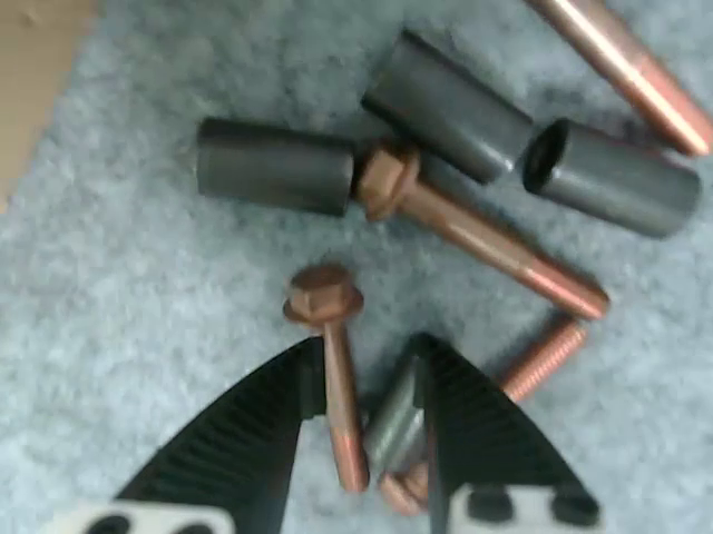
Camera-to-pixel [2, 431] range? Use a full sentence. Measured from the camera, pixel [2, 431] is 15.5 centimetres away.
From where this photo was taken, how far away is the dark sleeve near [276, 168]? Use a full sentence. From the viewpoint of this photo, the dark sleeve near [276, 168] is 11.0 centimetres away.
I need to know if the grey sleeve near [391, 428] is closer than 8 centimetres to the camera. no
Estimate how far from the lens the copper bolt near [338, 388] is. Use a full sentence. By my estimate, the copper bolt near [338, 388] is 13.8 centimetres from the camera.
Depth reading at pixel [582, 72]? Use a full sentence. The z-distance from the camera to pixel [582, 72] is 11.7 centimetres.
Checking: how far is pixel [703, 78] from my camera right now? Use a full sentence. Along the camera's viewing axis, pixel [703, 78] is 11.7 centimetres out.
